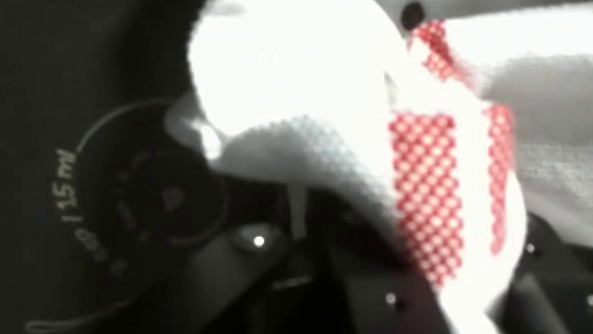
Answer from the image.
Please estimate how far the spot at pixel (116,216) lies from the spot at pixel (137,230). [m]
~0.007 meters.
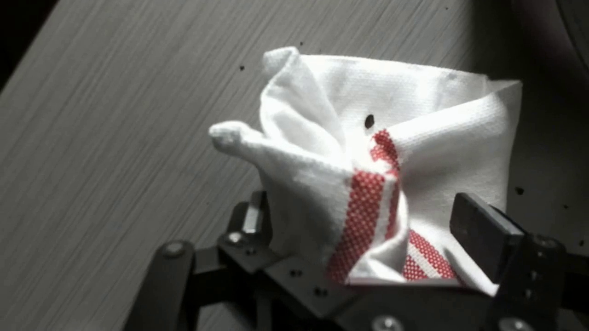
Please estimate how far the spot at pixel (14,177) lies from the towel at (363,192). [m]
~0.162 meters.
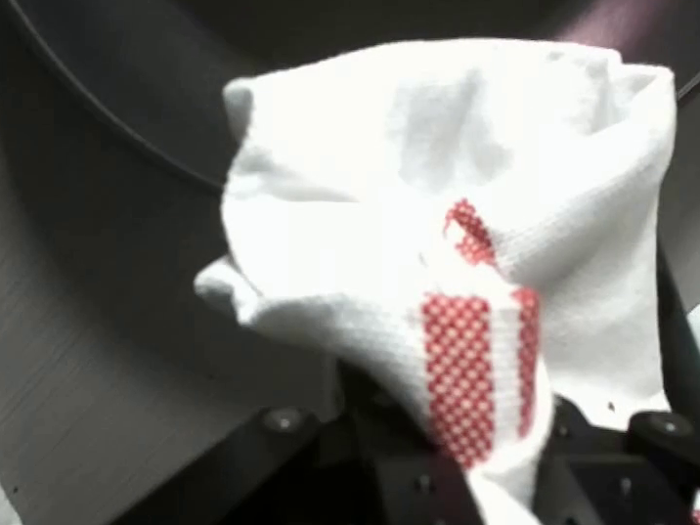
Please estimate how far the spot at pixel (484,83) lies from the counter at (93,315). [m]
~0.266 meters.
